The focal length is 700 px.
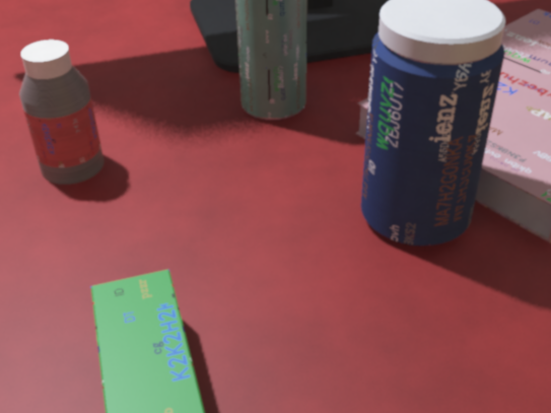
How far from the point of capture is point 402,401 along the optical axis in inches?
13.96

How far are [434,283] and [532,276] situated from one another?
0.195ft

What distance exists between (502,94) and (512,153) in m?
0.08

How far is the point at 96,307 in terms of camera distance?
0.36 meters

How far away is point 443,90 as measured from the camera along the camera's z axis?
1.186ft

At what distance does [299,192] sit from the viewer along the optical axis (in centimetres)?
48.4

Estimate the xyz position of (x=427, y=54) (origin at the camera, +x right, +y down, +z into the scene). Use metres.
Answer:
(0.078, -0.078, 0.353)

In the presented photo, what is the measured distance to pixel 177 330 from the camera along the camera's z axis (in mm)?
345

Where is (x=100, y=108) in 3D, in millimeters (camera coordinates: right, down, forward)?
(-145, -82, 575)

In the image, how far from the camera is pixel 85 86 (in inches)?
18.52

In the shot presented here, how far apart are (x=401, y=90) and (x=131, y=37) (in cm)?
38.3

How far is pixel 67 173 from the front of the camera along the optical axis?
0.49 metres

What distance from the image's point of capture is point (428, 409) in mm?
351
